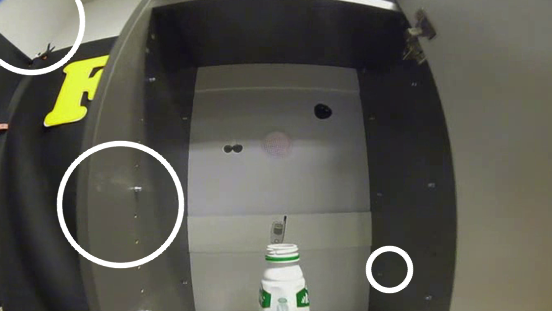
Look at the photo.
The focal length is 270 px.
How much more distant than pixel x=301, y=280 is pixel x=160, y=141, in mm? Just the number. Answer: 109
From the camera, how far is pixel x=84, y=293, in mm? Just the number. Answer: 516
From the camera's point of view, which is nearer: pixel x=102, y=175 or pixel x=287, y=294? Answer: pixel x=102, y=175
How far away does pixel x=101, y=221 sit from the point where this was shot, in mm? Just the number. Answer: 198
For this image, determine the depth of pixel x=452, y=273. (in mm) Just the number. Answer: 217
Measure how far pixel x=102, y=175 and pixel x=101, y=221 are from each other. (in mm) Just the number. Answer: 49
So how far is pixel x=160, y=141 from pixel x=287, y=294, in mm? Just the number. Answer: 302
